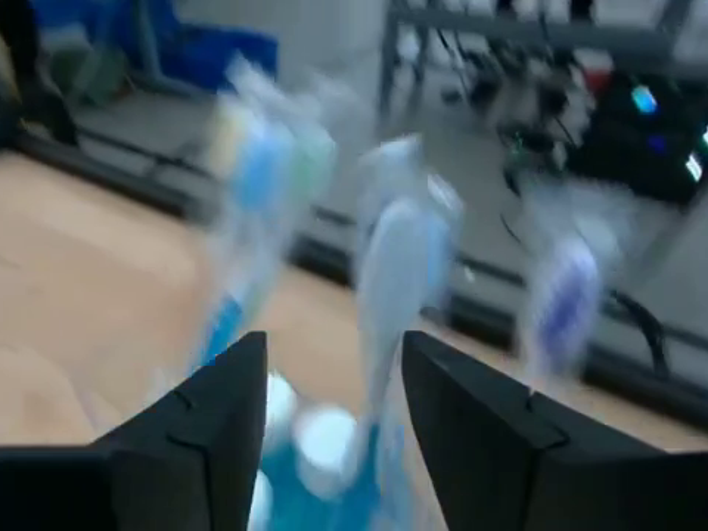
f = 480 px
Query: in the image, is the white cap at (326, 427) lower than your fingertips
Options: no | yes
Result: yes
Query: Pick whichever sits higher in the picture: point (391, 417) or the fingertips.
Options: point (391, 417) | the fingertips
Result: the fingertips
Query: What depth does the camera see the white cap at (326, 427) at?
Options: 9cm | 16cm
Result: 16cm
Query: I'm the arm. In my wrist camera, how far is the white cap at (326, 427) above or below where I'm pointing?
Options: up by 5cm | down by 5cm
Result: down by 5cm
